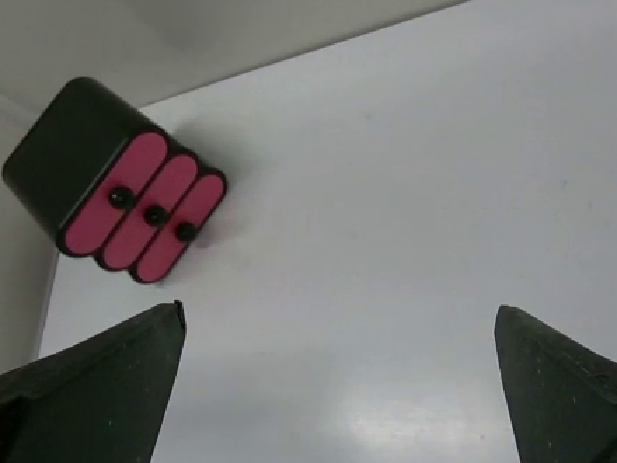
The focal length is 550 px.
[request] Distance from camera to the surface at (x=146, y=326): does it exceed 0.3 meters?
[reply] No
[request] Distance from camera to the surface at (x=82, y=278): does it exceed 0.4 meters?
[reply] Yes
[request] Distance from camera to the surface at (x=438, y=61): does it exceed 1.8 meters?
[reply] No
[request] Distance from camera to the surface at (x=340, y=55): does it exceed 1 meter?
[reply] No
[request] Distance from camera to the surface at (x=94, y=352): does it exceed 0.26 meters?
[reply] No
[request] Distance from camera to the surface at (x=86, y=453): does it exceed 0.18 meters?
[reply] No
